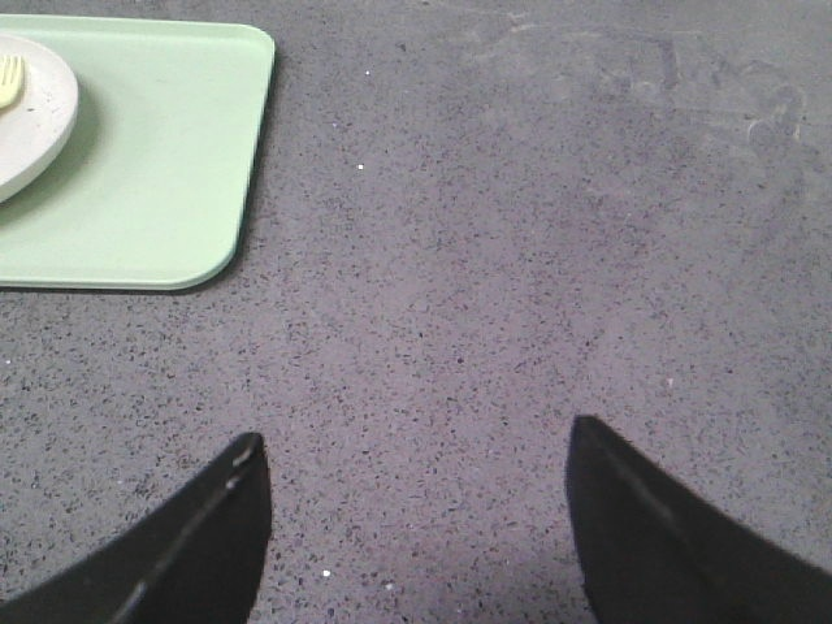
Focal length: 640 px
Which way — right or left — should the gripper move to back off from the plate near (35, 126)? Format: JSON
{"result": "right"}
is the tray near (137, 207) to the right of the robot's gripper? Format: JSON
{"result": false}
